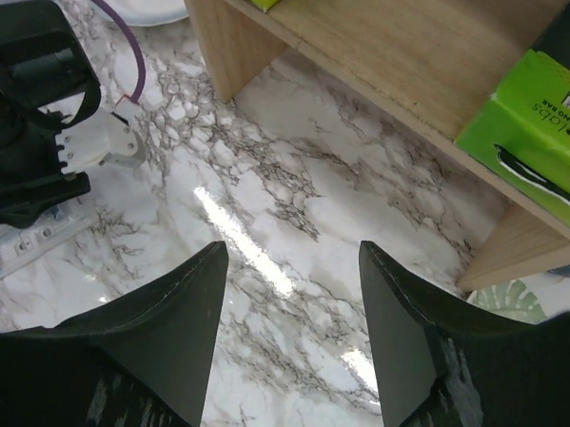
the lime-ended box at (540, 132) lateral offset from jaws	12.8 centimeters right
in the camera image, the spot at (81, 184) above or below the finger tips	above
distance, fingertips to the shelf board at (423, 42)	21.0 centimeters
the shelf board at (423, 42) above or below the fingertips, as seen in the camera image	above
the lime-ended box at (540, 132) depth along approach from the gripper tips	6.9 centimeters
